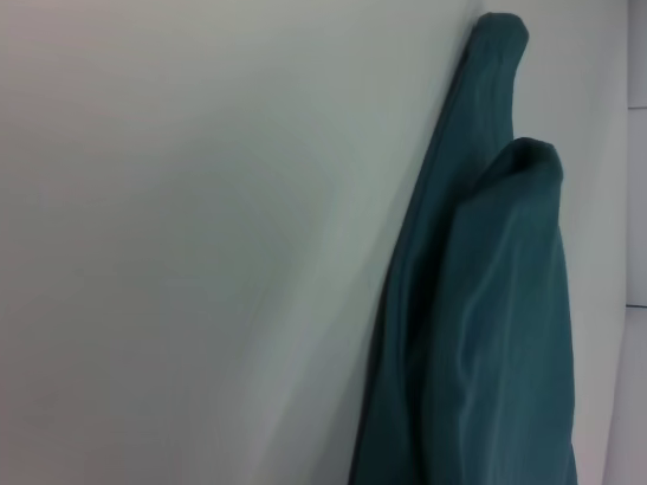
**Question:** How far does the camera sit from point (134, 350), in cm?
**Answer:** 11.1 centimetres.

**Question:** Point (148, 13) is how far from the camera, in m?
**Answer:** 0.110 metres.

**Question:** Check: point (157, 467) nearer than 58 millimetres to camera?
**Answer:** No.

